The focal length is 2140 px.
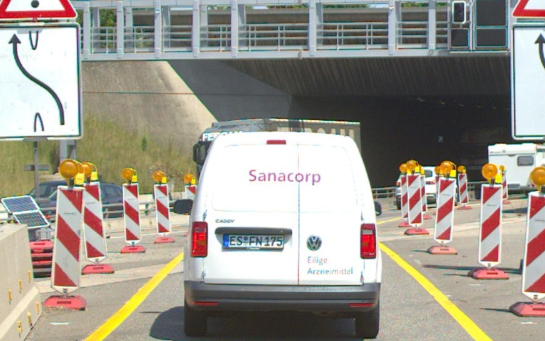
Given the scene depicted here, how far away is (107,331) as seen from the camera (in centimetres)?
1975

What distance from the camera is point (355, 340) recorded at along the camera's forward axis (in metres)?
19.3

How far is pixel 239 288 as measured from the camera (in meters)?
18.0

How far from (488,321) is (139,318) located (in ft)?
11.5

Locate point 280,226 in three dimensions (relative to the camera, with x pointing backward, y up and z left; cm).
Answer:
(-1797, -47, -7)

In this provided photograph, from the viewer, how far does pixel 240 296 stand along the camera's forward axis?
58.6ft

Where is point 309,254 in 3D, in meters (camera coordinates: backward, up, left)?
(-17.94, -0.70, -0.31)

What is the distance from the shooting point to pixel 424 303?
23826mm

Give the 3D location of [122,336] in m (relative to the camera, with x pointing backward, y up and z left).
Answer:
(-18.93, -1.46, 1.32)

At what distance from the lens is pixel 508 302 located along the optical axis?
2433cm

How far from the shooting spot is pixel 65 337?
18.9 meters

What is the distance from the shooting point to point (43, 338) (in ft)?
61.4

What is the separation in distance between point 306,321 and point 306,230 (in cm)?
122

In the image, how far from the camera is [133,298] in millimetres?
24091
